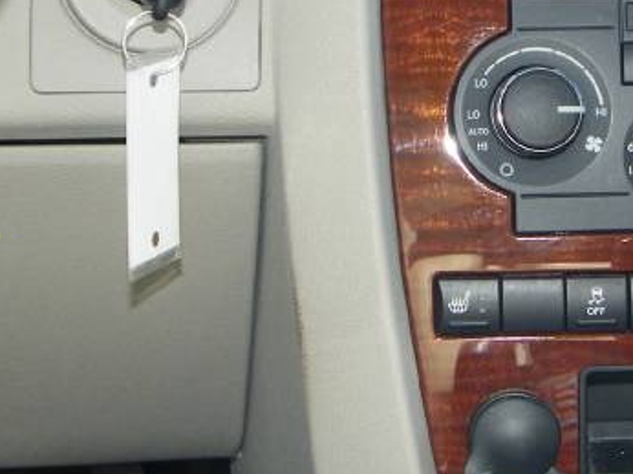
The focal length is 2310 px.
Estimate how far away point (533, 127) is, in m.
0.899
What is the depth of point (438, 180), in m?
0.914
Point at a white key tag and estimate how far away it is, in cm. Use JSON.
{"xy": [152, 149], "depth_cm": 87.1}
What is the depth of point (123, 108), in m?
0.902
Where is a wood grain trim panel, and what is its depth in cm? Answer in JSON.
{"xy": [483, 211], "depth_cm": 91.3}
